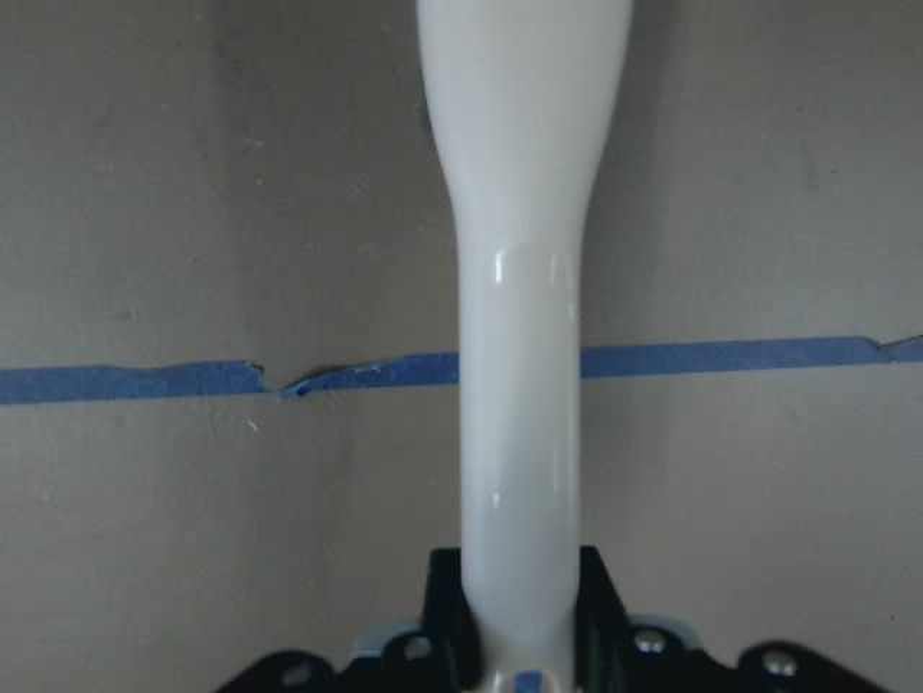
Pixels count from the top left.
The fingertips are 5cm off the work surface.
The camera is 17cm above the work surface.
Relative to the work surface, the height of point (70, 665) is 0cm.
